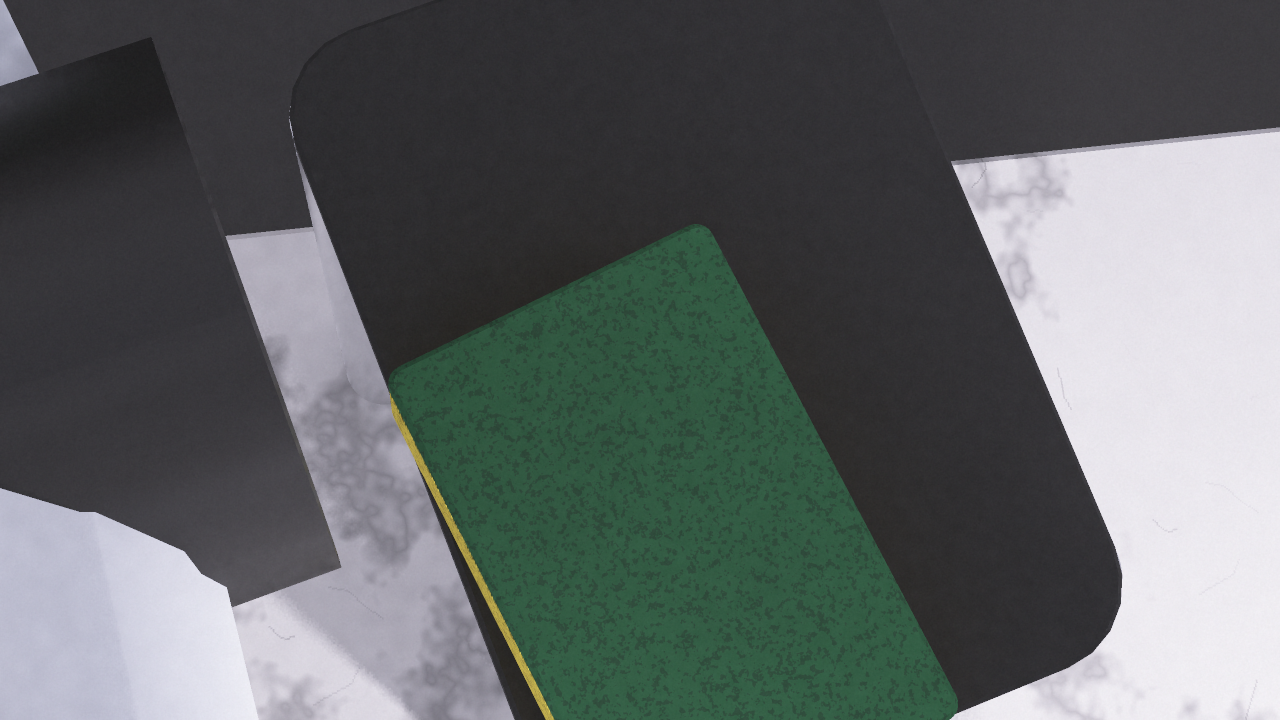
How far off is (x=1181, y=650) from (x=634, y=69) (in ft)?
1.160

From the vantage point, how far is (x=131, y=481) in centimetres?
30.9

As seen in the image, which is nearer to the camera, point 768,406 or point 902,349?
point 768,406

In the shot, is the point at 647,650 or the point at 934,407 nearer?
the point at 647,650

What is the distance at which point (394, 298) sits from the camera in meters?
0.448

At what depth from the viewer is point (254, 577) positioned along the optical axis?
33.2cm

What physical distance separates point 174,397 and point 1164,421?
1.622 ft

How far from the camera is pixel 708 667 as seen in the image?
408mm

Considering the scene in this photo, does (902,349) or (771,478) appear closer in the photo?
(771,478)

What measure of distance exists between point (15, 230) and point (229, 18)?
1.269 m

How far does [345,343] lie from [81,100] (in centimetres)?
32.6

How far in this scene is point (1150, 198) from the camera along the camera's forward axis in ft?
2.485

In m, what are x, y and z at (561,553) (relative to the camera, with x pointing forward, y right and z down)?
(0.409, -0.014, 0.034)

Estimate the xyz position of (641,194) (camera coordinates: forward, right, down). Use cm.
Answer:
(45.6, 0.0, -3.3)

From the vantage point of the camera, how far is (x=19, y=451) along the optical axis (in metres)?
0.304

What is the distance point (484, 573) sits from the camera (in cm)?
40.8

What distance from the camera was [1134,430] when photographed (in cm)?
74.3
